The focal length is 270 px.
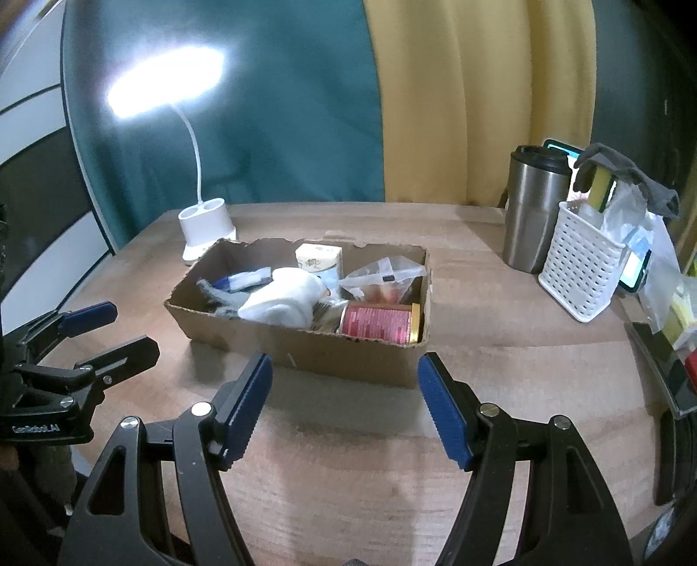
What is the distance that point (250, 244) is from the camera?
0.311m

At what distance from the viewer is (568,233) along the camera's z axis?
0.227 meters

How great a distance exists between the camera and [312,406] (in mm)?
217

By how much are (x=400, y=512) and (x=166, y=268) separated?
0.495m

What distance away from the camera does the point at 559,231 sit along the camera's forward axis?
0.793 ft

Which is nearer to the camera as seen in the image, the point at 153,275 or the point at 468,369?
the point at 468,369

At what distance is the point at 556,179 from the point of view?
223 millimetres

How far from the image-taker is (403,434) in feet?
0.622

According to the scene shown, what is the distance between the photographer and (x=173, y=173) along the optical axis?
540 millimetres

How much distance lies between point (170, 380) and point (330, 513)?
0.702ft

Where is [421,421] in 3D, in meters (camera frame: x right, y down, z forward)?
(0.062, 0.112, 0.196)

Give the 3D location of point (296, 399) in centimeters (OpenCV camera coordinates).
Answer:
(-4.5, 10.2, 22.3)

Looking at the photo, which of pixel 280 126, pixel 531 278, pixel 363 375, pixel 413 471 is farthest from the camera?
pixel 280 126

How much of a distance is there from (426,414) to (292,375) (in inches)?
5.03

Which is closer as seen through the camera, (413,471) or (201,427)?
(201,427)

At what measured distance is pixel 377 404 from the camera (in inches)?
8.38

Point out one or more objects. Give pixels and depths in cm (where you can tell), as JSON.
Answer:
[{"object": "red can", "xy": [376, 322], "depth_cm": 20.8}, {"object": "white cloth", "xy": [283, 296], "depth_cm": 20.0}, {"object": "box", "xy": [304, 343], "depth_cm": 20.4}, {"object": "cup", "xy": [533, 209], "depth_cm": 26.4}, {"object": "white basket", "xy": [579, 270]}]

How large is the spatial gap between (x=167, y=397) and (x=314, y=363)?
0.558ft
